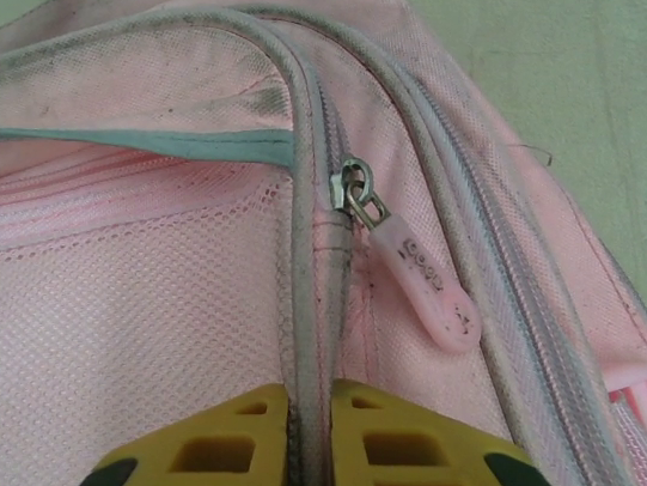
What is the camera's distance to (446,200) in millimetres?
103

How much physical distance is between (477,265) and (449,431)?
0.039 m

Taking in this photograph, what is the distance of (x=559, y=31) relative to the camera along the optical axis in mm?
185

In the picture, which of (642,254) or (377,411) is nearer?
(377,411)

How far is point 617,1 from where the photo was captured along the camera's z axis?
178 millimetres

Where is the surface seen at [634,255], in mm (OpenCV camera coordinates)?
(106, 4, 163)

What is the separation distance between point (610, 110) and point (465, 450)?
0.157m

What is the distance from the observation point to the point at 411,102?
0.367 ft

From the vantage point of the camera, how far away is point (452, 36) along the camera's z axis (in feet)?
0.668

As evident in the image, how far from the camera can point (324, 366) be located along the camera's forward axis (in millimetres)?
83

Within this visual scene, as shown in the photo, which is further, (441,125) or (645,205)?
(645,205)

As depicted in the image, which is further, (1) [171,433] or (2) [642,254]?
(2) [642,254]

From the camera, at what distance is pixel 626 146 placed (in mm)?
169

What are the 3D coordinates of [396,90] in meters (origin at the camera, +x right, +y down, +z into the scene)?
(0.018, -0.037, 0.113)

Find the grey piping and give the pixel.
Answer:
(309,307)

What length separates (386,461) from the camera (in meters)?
0.074

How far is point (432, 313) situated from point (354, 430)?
3.1 cm

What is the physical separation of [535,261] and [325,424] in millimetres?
57
